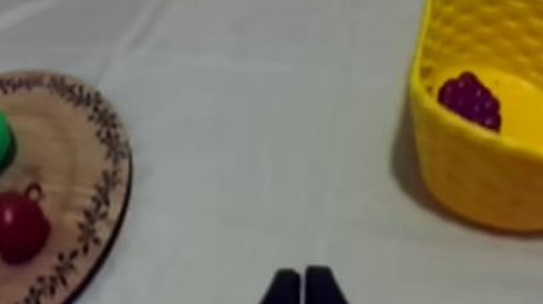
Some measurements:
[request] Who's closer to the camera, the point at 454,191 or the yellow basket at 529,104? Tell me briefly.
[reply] The point at 454,191 is the nearer one.
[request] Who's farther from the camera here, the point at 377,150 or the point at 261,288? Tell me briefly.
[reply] Probably the point at 377,150.
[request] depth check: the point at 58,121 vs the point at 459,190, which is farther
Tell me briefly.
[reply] The point at 58,121 is deeper.
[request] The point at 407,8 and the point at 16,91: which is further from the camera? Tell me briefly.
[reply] The farther one is the point at 407,8.
